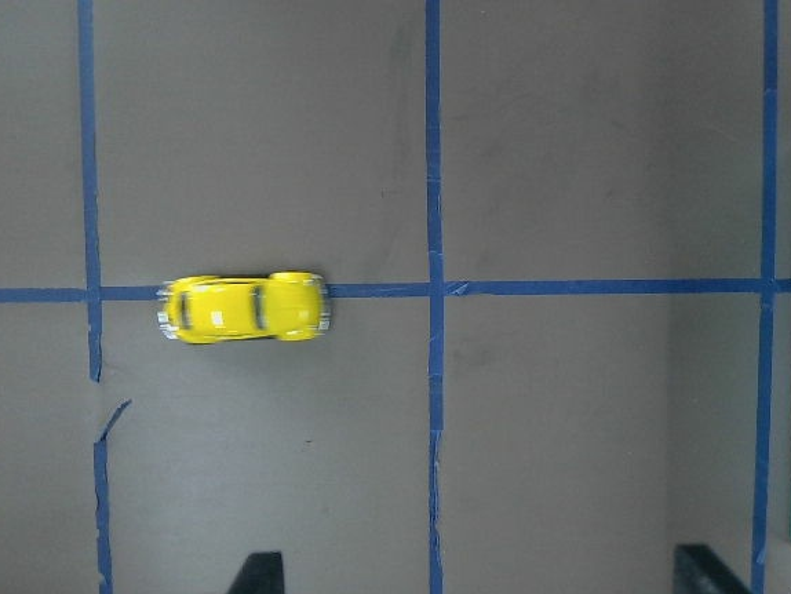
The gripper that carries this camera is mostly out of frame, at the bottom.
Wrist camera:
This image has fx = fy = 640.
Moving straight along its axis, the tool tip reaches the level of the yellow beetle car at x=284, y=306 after 277 mm.
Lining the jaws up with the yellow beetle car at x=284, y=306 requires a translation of 110 mm to the left and 49 mm up.
